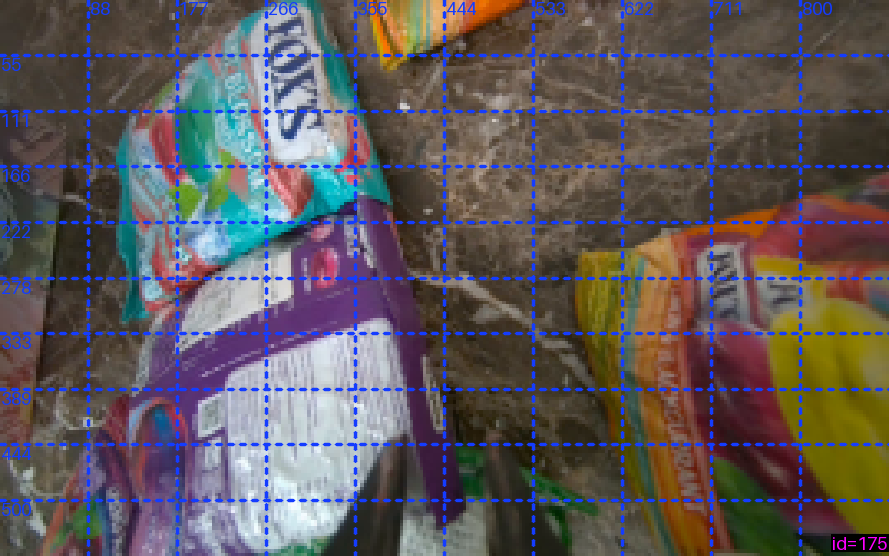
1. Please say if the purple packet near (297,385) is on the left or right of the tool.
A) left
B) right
A
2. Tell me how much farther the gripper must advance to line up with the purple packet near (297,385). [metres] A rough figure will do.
0.02 m.
